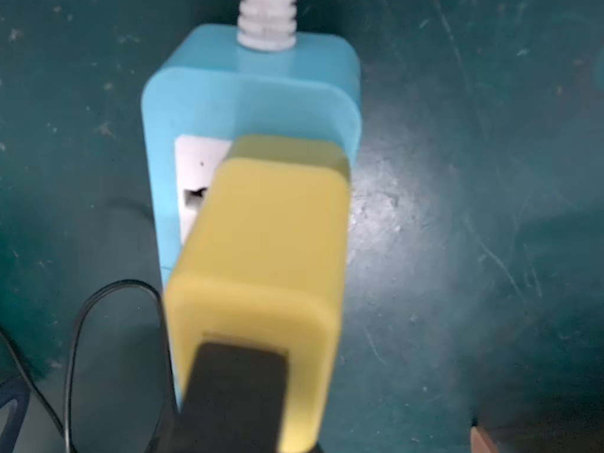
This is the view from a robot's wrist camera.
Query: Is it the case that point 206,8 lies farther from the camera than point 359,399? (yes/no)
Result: No
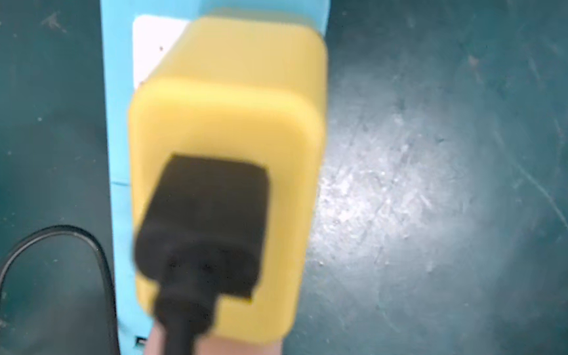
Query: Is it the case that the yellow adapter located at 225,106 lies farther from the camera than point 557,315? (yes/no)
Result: No
